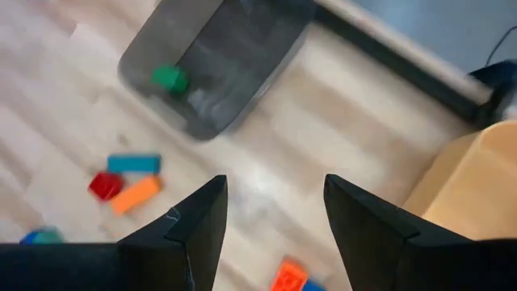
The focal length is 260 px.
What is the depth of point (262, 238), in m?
0.339
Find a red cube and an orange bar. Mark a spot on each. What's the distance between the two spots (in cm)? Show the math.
Red cube: at (107, 185), depth ≈ 35.3 cm
Orange bar: at (146, 188), depth ≈ 34.9 cm
Difference across the image ≈ 5.6 cm
Depth difference = 35.3 − 34.9 = 0.4 cm
Distance = √(difference across the image² + depth difference²) = √(5.6² + 0.4²) = 5.6 cm
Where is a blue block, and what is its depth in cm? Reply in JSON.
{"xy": [142, 164], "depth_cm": 35.2}
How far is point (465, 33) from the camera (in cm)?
105.8
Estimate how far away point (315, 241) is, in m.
0.328
